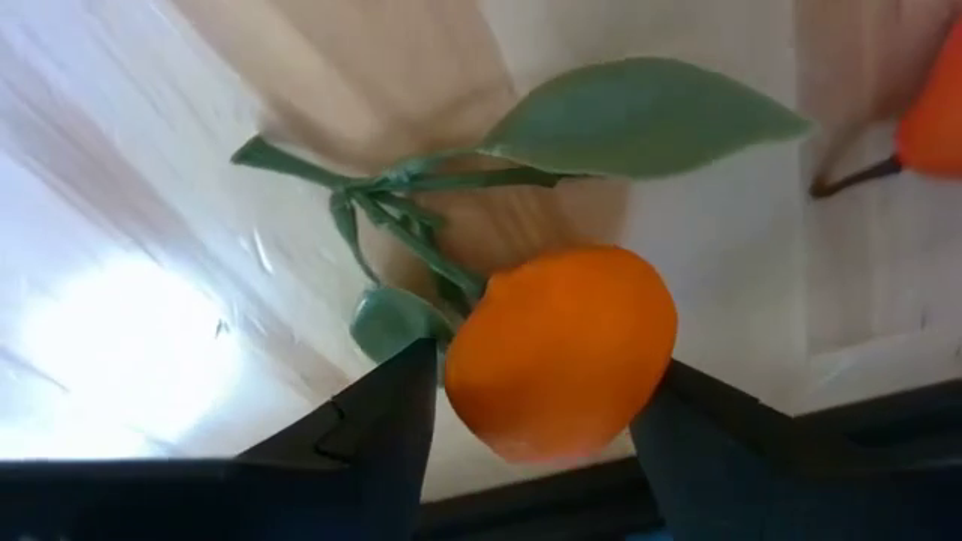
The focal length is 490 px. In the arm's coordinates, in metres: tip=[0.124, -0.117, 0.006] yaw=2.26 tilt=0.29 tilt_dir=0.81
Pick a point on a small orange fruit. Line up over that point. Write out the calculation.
Small orange fruit: at (559, 352)
Where the gripper would land: (530, 359)
Error right in the picture ≈ 0.001 m
Error up in the picture ≈ 0.024 m
Picture right, in the arm's axes = (cos(yaw), sin(yaw)) = (cos(2.26), sin(2.26)) = (-0.636, 0.772)
Picture up, in the arm's axes = (-sin(yaw), cos(yaw)) = (-0.772, -0.636)
Move = error right × picture right + error up × picture up = 0.001 × (-0.636, 0.772) + 0.024 × (-0.772, -0.636) = (-0.019, -0.014) m
Goal = tip + move = (0.124, -0.117) + (-0.019, -0.014) = (0.105, -0.131) m
Length of the move = √((-0.019)² + (-0.014)²) = 0.024 m
Lined up to begin with (within 0.02 m)? 0.024 ≥ 0.02, so no
